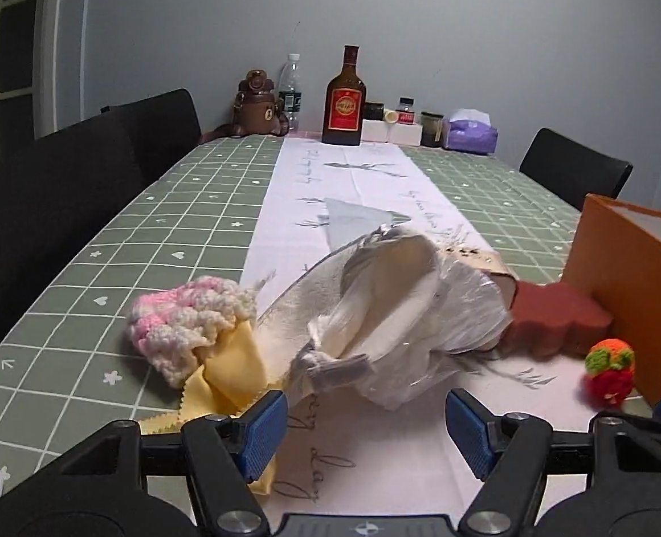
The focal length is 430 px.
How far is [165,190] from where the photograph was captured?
2.027 feet

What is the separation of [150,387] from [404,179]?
2.044 feet

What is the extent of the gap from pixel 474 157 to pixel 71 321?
106.1cm

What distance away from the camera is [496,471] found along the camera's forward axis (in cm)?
7.2

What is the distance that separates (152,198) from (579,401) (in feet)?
1.931

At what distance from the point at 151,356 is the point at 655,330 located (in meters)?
0.376

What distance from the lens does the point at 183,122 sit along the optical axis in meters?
0.901

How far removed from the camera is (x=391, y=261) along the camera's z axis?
21.5 cm

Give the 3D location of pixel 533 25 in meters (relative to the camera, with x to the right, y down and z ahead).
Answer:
(0.597, -0.757, 1.039)

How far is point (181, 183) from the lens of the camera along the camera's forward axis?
65.4 cm

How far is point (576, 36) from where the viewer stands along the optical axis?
104.7 centimetres

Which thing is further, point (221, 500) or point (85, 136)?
point (85, 136)

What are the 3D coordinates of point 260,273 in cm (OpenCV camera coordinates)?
(-6.7, 0.4, 40.7)

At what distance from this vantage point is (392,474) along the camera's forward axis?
0.211 m

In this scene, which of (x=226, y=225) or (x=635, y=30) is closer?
(x=226, y=225)

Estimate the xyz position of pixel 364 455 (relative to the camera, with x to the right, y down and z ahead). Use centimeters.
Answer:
(1.8, 10.5, 22.3)

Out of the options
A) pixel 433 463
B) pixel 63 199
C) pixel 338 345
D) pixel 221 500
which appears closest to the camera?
pixel 221 500

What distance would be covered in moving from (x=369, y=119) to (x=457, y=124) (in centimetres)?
25.2

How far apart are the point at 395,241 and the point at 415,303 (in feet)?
0.109

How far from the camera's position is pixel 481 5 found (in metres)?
1.015

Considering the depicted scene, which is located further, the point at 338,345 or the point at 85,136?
the point at 85,136

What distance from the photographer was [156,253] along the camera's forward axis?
42.8cm

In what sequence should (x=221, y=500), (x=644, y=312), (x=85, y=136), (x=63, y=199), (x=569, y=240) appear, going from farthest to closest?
(x=569, y=240)
(x=85, y=136)
(x=63, y=199)
(x=644, y=312)
(x=221, y=500)
